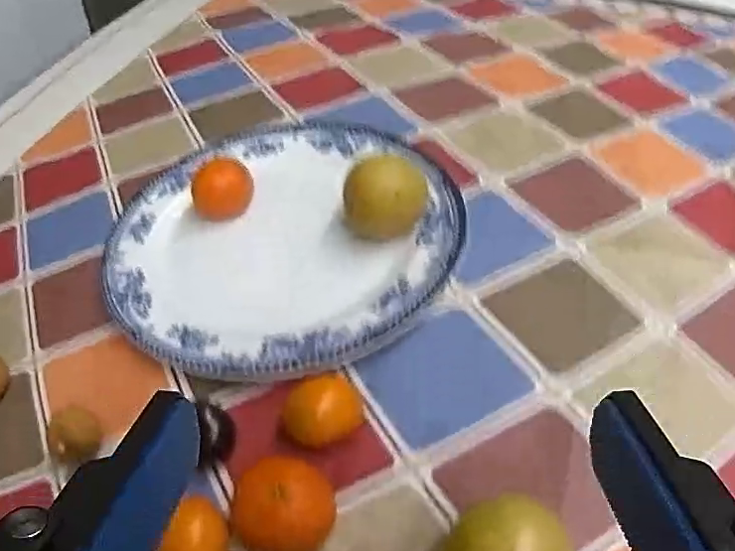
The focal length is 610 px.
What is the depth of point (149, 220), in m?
0.37
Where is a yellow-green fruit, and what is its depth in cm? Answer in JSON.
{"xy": [382, 193], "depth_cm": 33.1}
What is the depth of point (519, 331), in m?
0.30
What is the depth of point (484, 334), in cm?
30.5
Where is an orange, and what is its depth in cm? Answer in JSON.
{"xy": [283, 506], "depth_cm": 20.7}
